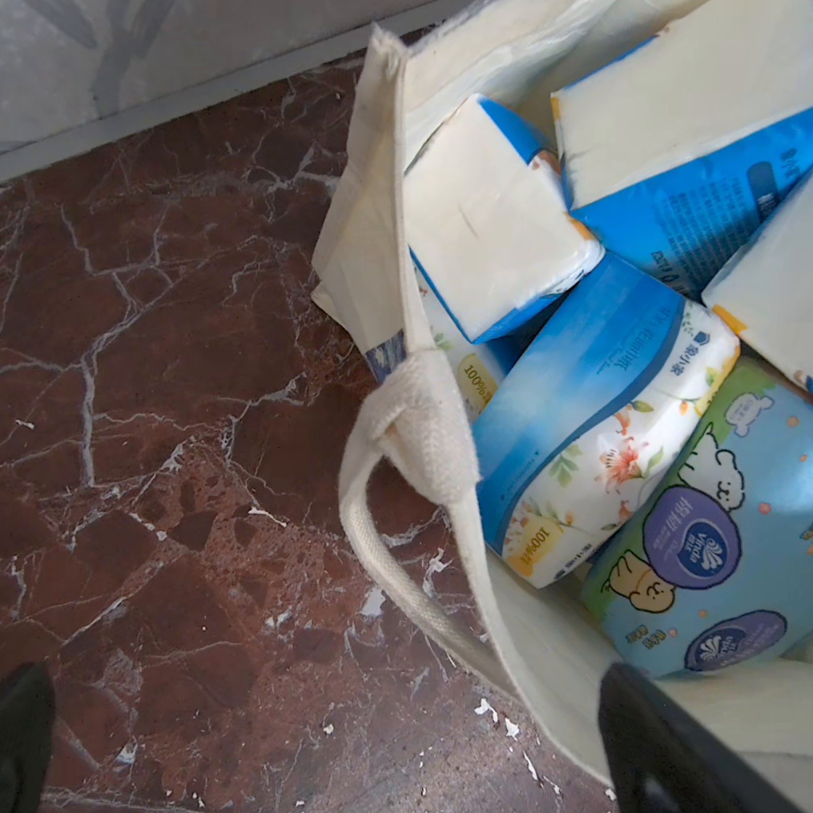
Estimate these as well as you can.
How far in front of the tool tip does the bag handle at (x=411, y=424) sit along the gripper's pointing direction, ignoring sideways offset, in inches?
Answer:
The bag handle at (x=411, y=424) is 2.4 inches ahead.
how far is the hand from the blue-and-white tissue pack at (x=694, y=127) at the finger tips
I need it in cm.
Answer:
22.2 centimetres from the fingertips.
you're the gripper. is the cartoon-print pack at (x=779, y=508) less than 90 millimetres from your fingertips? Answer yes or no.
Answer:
No.
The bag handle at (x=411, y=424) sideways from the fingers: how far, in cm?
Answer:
It comes to 2.1 centimetres right.
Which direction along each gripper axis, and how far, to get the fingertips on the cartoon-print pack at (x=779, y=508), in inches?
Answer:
Go 6.8 inches right, 1.7 inches down and 4.1 inches forward.
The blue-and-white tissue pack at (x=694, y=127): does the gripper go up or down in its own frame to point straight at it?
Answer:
Move up.
